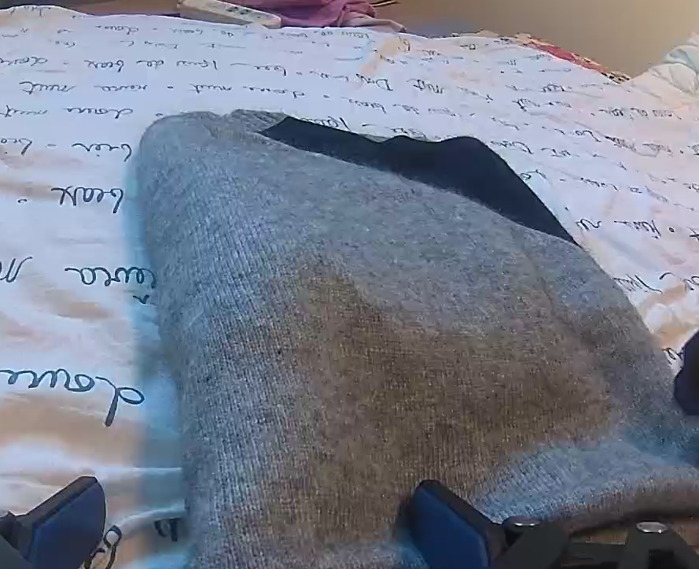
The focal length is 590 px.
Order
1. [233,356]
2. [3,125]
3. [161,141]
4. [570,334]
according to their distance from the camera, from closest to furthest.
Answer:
[233,356]
[570,334]
[161,141]
[3,125]

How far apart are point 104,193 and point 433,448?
198 millimetres

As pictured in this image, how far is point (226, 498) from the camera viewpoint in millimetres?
114

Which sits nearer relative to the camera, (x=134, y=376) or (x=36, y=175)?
(x=134, y=376)

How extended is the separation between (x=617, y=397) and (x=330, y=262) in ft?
0.372

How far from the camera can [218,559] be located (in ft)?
0.348

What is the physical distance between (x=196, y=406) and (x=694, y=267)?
362 millimetres

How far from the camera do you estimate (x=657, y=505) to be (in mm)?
159

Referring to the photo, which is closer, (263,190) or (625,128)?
(263,190)

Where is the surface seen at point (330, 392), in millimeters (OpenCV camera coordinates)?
(-5, 27, 144)

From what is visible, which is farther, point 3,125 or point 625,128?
point 625,128

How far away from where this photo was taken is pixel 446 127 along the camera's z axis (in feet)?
1.560

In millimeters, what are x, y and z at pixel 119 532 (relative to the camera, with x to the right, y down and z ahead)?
(-55, 60, 126)

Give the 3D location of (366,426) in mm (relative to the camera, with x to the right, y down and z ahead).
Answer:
(4, 35, 144)

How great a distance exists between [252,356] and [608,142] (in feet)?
1.789

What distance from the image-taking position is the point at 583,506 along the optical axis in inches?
5.74

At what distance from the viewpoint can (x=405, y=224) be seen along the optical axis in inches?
8.64

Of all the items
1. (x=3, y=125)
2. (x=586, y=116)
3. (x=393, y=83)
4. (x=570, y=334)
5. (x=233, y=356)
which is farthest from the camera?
(x=586, y=116)

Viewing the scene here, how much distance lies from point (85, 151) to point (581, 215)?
1.054 feet

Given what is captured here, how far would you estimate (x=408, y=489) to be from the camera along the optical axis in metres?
0.141

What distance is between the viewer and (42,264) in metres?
0.210

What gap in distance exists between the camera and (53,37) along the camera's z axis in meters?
0.502

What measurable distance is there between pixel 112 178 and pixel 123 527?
0.656 ft
